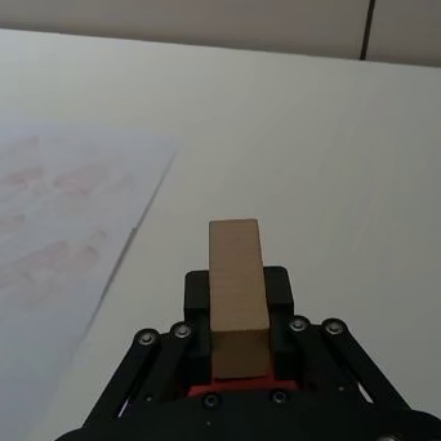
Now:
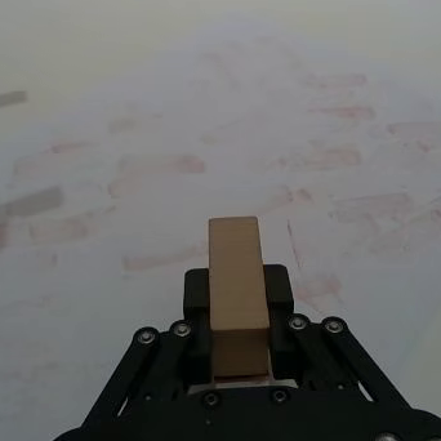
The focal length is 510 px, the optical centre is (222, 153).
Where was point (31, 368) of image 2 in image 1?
out of view
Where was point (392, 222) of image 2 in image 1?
[47, 272]
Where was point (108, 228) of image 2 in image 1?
out of view
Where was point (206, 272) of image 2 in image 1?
on the gripper
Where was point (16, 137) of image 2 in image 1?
out of view
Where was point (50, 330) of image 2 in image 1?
out of view
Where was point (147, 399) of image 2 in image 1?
on the gripper
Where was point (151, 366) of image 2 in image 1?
on the gripper
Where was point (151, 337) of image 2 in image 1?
on the gripper
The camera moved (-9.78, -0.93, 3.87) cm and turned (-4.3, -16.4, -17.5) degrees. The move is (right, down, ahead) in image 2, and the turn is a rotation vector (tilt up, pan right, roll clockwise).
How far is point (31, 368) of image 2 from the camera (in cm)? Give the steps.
In image 1: out of view, so can't triangulate
Depth: about 17.1 cm
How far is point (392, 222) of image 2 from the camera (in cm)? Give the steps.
In image 1: (47, 272)
Lens distortion: small
With the camera's turn undone = (47, 272) rotated by (4.3, 16.4, 17.5) degrees = (179, 194)
Shift in x = 179 - 392 = -213 px
Pixels from centre = 179 - 222 = -43 px
Depth = (focal length * move right - pixels from centre * move ahead) / shift = (510 * (-9.78) - (-43) * 3.87) / (-213) = (-4987.8 - (-166.41)) / (-213) = -4821.39 / (-213) = 22.6 cm
